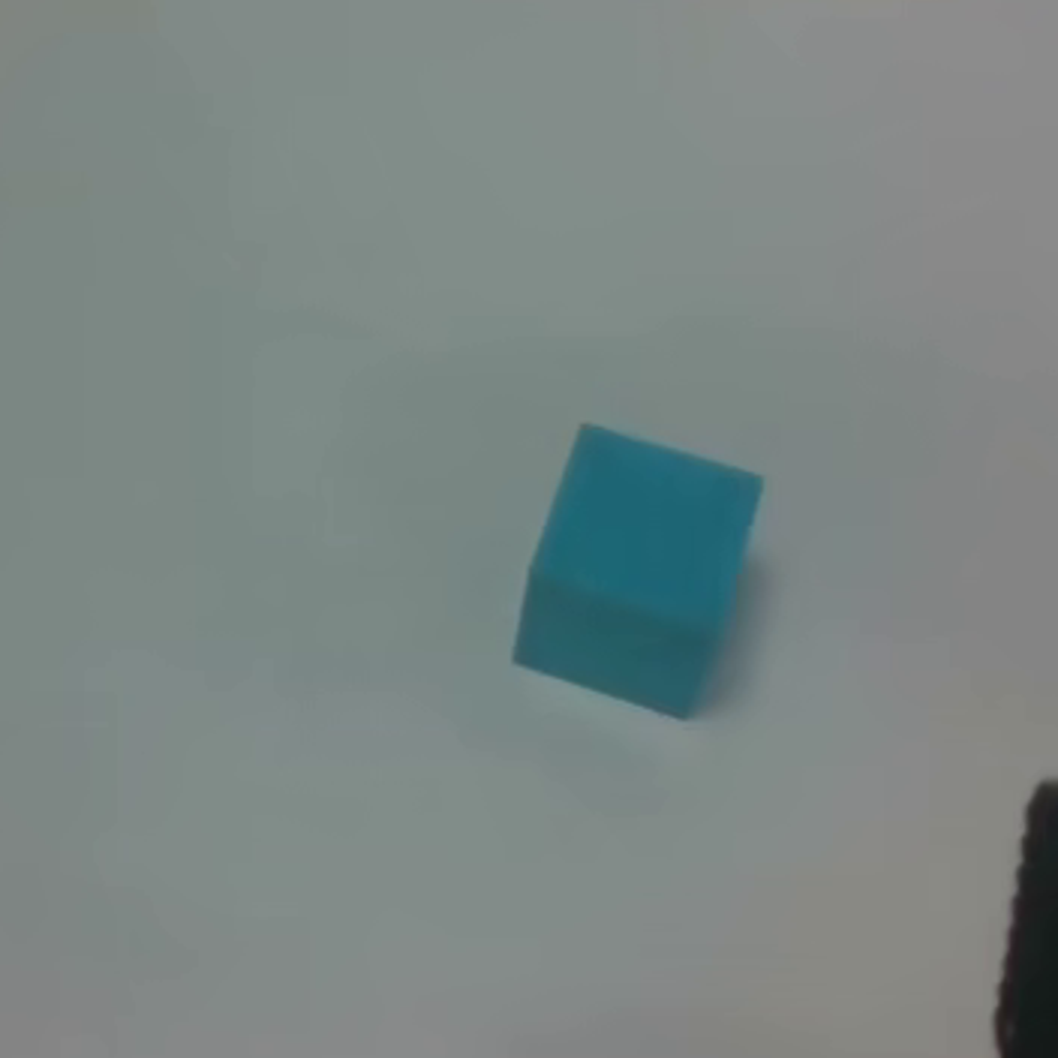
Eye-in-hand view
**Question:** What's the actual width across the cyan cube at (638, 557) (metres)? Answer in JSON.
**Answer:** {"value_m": 0.042}

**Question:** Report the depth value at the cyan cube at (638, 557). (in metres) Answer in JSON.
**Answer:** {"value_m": 0.400}

